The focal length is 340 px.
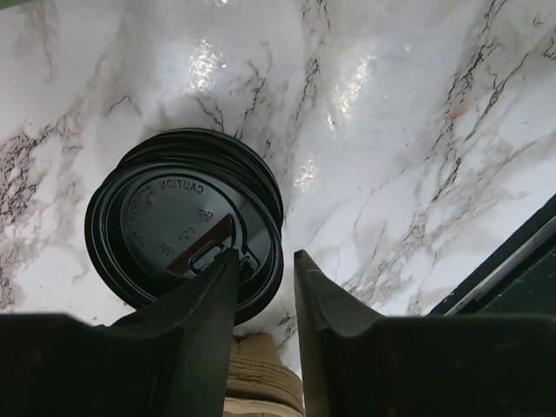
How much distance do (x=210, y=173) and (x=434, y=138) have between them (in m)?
0.125

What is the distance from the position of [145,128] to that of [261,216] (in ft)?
0.276

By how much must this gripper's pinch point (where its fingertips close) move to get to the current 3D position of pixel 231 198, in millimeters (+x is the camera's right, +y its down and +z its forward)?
(-16, -25, 6)

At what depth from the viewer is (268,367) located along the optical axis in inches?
8.98

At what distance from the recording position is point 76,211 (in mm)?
209

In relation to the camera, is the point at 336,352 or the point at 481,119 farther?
the point at 481,119

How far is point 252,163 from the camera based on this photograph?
6.31 inches

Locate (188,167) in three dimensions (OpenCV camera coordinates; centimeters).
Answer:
(-3.8, -1.9, 14.1)

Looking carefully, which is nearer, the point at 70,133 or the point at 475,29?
the point at 475,29

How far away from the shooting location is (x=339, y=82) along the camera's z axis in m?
0.169

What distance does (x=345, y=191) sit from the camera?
20.5 centimetres

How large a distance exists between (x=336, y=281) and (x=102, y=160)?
0.564ft

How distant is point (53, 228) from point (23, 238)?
0.078ft

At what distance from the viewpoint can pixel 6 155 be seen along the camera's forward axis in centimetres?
18.8

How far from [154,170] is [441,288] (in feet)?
0.720

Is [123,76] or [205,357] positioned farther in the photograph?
[123,76]

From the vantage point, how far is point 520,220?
8.64 inches

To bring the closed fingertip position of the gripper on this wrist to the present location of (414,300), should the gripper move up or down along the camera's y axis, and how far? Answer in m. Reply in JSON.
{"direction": "down", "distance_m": 0.048}

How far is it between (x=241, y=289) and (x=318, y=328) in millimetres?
121

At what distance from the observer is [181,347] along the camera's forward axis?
62 mm

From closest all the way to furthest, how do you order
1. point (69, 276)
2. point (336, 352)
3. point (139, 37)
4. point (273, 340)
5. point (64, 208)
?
point (336, 352) → point (139, 37) → point (64, 208) → point (69, 276) → point (273, 340)

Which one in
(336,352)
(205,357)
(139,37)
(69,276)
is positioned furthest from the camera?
(69,276)

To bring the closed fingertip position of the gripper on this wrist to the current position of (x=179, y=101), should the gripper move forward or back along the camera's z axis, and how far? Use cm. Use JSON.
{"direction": "forward", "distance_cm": 2.4}

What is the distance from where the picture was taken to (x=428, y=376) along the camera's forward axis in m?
0.030

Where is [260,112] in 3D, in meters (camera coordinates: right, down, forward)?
(-0.011, -0.052, 0.177)

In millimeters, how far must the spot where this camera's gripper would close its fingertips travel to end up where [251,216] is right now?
21

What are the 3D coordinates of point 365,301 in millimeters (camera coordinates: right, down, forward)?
(65, 68, 260)
